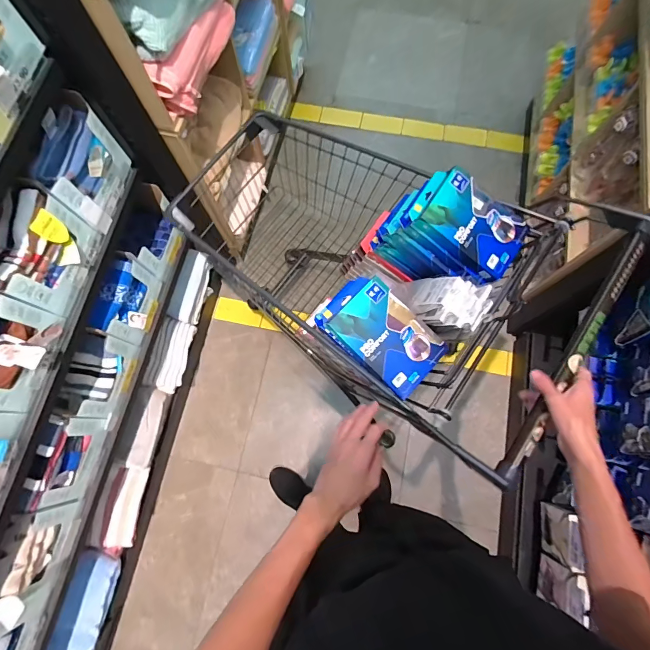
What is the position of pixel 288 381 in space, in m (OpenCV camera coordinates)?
(-0.138, 0.218, 1.411)

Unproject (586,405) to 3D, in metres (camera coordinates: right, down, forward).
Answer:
(0.342, 0.106, 0.477)

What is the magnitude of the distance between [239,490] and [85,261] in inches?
36.78

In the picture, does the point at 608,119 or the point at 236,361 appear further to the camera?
the point at 236,361

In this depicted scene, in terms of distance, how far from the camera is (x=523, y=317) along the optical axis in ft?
4.42

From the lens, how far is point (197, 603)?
122.6 centimetres

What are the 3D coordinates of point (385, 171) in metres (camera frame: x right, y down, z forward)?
(0.133, -0.338, 0.814)

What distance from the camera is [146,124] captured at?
0.89 meters

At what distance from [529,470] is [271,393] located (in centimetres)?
93.2

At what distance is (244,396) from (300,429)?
0.26 meters

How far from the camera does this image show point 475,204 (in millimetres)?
684

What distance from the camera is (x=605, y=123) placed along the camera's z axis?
1.06 meters

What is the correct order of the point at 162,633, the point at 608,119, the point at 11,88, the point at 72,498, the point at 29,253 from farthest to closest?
the point at 162,633
the point at 608,119
the point at 72,498
the point at 29,253
the point at 11,88

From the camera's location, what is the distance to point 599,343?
1056 millimetres

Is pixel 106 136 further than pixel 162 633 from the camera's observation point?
No

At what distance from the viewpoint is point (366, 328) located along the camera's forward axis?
0.65 meters

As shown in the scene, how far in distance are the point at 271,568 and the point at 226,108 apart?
1276 millimetres

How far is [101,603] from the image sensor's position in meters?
1.05

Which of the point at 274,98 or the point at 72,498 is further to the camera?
the point at 274,98

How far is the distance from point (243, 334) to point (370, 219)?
764 mm

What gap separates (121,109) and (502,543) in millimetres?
1619

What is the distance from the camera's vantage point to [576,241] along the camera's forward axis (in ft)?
3.65

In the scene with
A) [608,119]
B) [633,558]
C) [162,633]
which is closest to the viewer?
[633,558]
